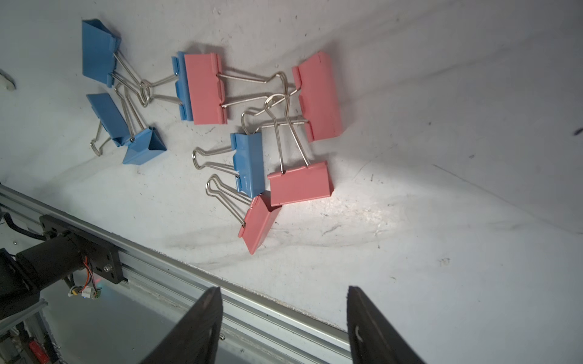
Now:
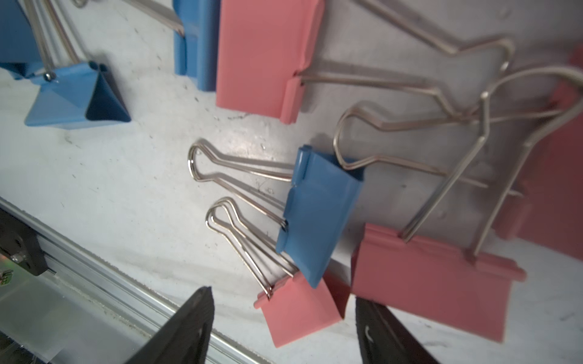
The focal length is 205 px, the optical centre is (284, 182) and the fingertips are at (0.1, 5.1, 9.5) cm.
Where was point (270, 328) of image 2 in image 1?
[247, 246]
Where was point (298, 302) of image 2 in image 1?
[255, 220]
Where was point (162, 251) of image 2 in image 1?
[189, 226]
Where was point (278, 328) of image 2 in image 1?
[250, 243]
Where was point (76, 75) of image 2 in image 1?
[143, 135]
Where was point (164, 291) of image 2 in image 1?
[194, 261]
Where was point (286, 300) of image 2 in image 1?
[250, 223]
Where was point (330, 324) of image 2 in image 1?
[271, 226]
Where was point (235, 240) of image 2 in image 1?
[222, 198]
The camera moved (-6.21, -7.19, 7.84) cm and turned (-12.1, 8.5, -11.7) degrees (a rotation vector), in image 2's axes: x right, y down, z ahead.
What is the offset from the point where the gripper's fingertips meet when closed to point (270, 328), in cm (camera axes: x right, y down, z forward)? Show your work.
In image 1: (247, 246)
Lens distortion: small
Corrected for the turn = (247, 246) rotated by (12.1, -8.5, 11.7) degrees = (209, 191)
Parallax in y = 191 - 328 = -137 px
Pixels from centre = 191 - 182 = 9 px
Depth = (focal length × move down - pixels from centre × move ahead) / parallax = (205 × (-7.19) - 9 × 7.84) / (-137) = (-1473.95 - 70.56) / (-137) = -1544.51 / (-137) = 11.3 cm
Right of the camera ≈ -0.8 cm
Down from the camera ≈ 7.6 cm
Offset = (right, down, depth) - fingertips = (-0.8, 7.6, 11.3) - (0.1, 5.1, 9.5) = (-0.9, 2.5, 1.8) cm
Would the fingertips close on that exact spot? no
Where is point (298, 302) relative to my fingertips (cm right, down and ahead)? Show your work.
In image 1: (255, 220)
Lens distortion: small
Corrected for the turn = (255, 220) rotated by (12.1, -8.5, 11.7) degrees = (221, 167)
Parallax in y = 167 - 302 = -135 px
Pixels from centre = 167 - 182 = -15 px
Depth = (focal length × move down - pixels from centre × move ahead) / parallax = (205 × (-7.19) - (-15) × 7.84) / (-135) = (-1473.95 - (-117.6)) / (-135) = -1356.35 / (-135) = 10.0 cm
Right of the camera ≈ 0.7 cm
Down from the camera ≈ 5.5 cm
Offset = (right, down, depth) - fingertips = (0.7, 5.5, 10.0) - (0.1, 5.1, 9.5) = (0.6, 0.4, 0.5) cm
Would the fingertips close on that exact spot? yes
